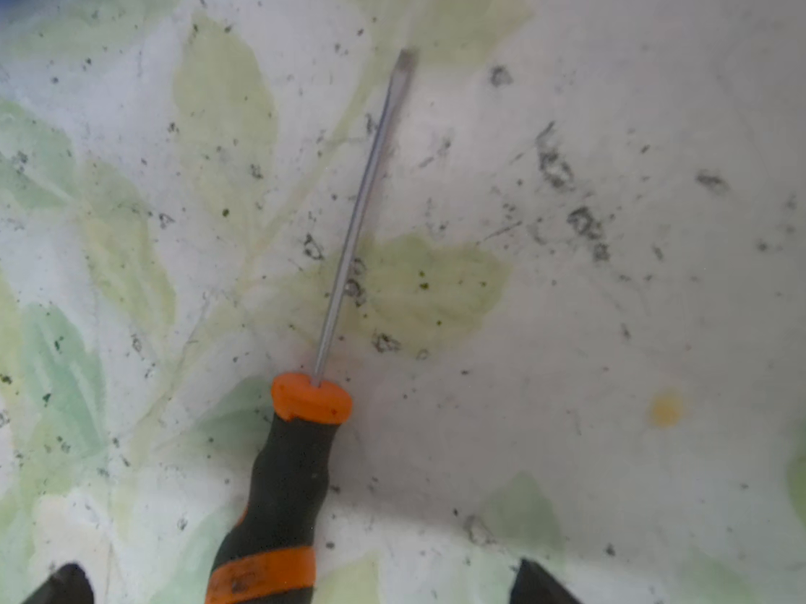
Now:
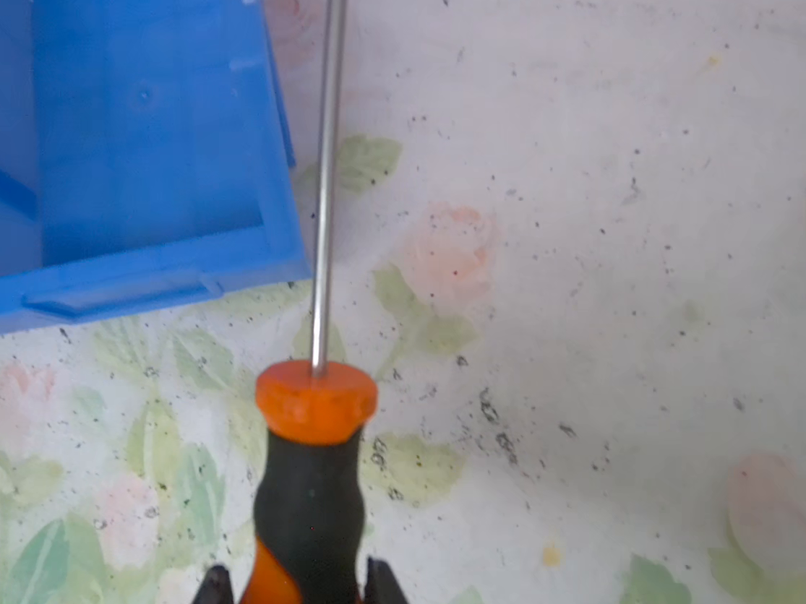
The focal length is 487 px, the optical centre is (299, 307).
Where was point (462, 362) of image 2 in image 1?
[500, 78]
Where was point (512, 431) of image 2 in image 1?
[599, 201]
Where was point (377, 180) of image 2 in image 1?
out of view
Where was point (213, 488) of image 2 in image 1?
[83, 370]
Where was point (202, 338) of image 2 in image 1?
[10, 116]
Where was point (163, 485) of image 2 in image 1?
[5, 377]
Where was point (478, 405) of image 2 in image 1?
[535, 160]
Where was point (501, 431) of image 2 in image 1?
[578, 204]
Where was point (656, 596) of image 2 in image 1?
out of view
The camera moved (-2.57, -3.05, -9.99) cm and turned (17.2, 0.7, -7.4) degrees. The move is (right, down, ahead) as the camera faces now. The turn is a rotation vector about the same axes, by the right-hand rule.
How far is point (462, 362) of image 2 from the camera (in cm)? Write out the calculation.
Match in image 1: (500, 78)
Lens distortion: small, but non-square pixels can throw off triangulation
Depth ≈ 21.8 cm
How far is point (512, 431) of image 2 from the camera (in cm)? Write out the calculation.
Match in image 1: (599, 201)
Lens distortion: small
Corrected for the turn = (599, 201) rotated by (-17.2, -0.7, 7.4) degrees = (590, 387)
Parallax in x = 590 - 512 = 78 px
Pixels from centre = 590 - 299 = 291 px
Depth = (focal length · move right - pixels from centre · move ahead) / parallax = (487 · (-2.57) - 291 · (-9.99)) / 78 = (-1251.59 - (-2907.09)) / 78 = 1655.5 / 78 = 21.2 cm
